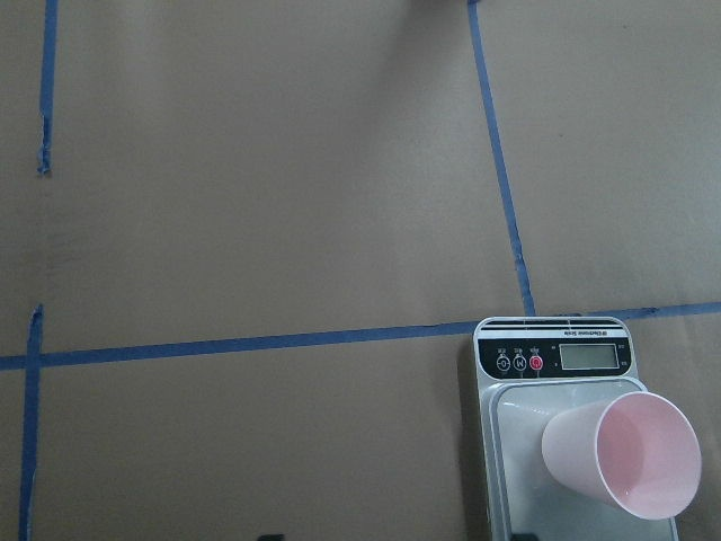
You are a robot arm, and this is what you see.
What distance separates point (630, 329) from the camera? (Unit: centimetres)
Around 48.5 cm.
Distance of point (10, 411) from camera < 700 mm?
Yes
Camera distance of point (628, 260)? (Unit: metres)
That's 0.504 m.
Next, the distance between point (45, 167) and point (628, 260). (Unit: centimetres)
Just about 52.1 cm.
